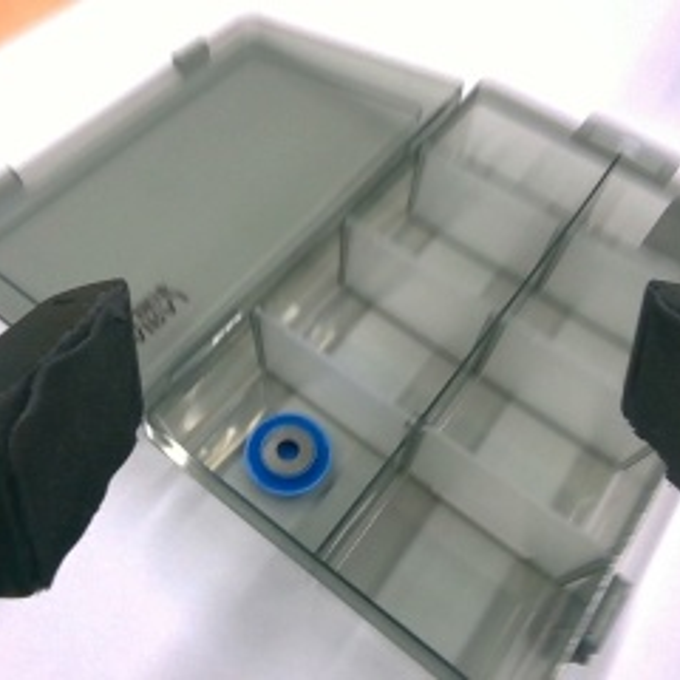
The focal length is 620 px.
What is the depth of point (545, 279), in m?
0.24
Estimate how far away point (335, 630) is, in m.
0.19
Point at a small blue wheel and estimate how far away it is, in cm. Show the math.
Pixel: (287, 443)
Edges: (247, 454), (330, 454)
Apparent size = 330 - 247 = 83 px
True size ~ 2.8 cm
Depth = focal length * true size / apparent size = 620 * 2.8 / 83 = 20.9 cm
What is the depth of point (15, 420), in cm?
6.6
